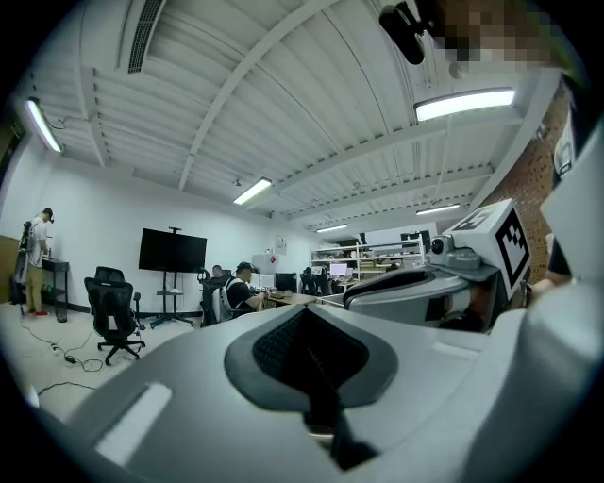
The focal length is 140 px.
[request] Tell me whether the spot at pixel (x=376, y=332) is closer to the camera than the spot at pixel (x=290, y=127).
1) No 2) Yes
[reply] 2)
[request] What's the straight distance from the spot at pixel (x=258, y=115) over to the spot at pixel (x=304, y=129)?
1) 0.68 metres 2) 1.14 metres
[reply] 1)
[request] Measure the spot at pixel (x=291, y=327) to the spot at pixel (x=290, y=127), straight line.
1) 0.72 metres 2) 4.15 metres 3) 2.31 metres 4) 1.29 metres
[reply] 3)
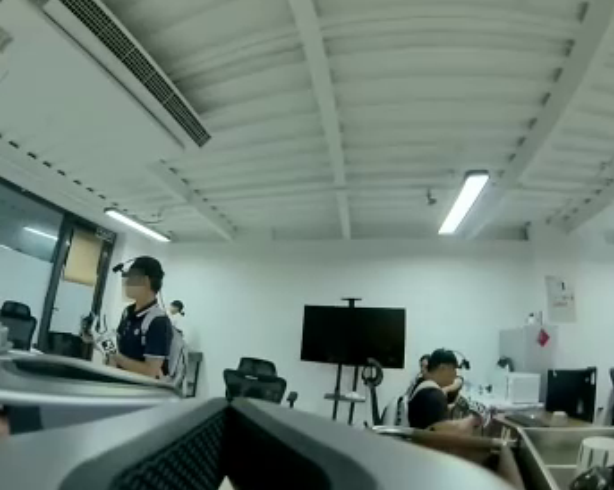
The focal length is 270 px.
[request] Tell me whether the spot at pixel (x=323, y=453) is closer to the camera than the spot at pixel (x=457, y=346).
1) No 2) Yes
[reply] 2)
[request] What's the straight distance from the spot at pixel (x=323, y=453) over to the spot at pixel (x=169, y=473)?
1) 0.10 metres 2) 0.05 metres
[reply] 2)
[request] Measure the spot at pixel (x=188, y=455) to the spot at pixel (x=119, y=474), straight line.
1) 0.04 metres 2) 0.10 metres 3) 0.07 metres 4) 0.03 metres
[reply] 4)
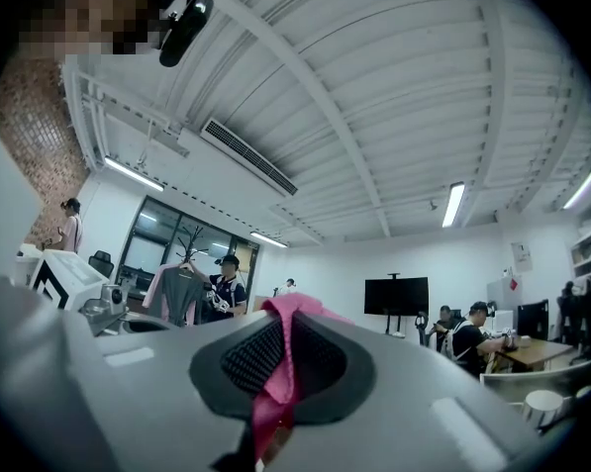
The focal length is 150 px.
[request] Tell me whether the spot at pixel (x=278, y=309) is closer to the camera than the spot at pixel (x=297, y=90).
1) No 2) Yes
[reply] 2)
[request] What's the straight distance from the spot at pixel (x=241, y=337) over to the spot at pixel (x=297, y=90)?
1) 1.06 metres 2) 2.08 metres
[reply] 2)
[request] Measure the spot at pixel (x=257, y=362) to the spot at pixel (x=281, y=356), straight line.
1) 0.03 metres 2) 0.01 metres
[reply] 1)
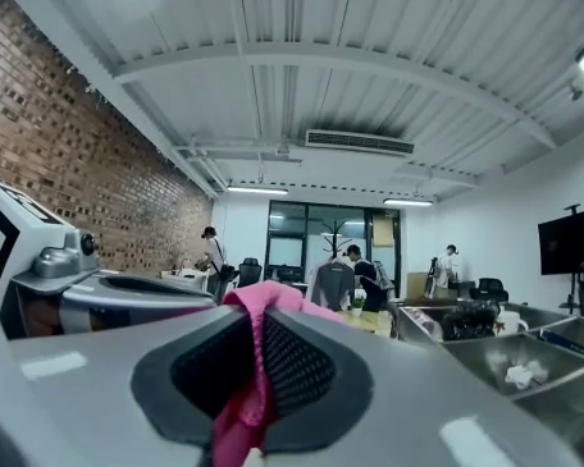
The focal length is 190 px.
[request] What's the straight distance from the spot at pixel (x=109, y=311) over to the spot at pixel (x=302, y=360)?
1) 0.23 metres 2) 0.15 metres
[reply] 2)
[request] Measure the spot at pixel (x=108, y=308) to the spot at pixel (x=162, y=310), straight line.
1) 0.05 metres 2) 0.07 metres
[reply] 1)
